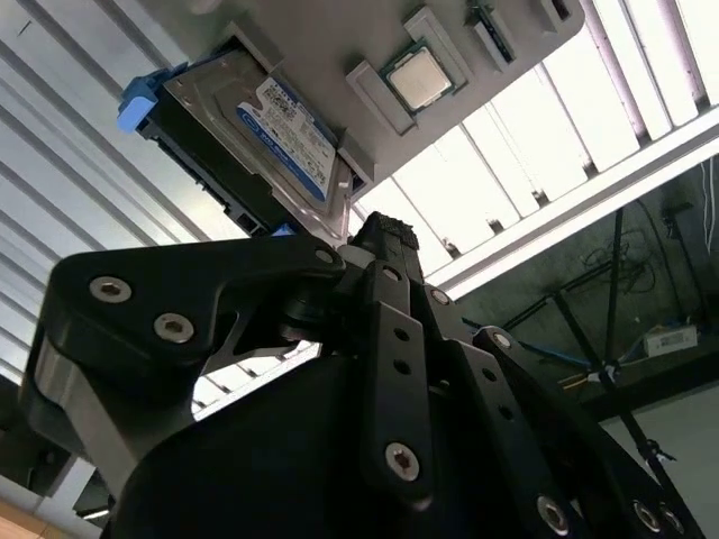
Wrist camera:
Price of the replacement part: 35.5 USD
From the camera's point of view, is the surface at <682, 99> or the surface at <78, 213> farther away?
Answer:
Farther: the surface at <78, 213>
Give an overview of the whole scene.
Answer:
A black multi-fingered robot hand reaches toward a grey board carrying computer parts, including a hard drive in a black caddy with blue ends and a square processor chip. The board sits over a pale slatted surface. Cables and dark bars are visible off to the right.
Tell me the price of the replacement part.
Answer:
35.5 USD
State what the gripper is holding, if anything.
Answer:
Nothing that can be clearly seen
depth check: the processor chip at <417, 78> vs the disk at <270, 135>, which is farther
Answer:
I'd go with the processor chip.
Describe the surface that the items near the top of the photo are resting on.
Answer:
They rest on a flat grey board with raised grey holders, set over a pale ribbed or slatted surface.
Note to self: check how much farther the surface at <467, 380> is from the camera than the surface at <360, 466>. Give it in centimetres. A rough figure will do.
Answer:
Approximately 3 centimetres.
Who is nearer to the camera, the surface at <389, 384> or the surface at <463, 221>?
Answer:
The closer one is the surface at <389, 384>.
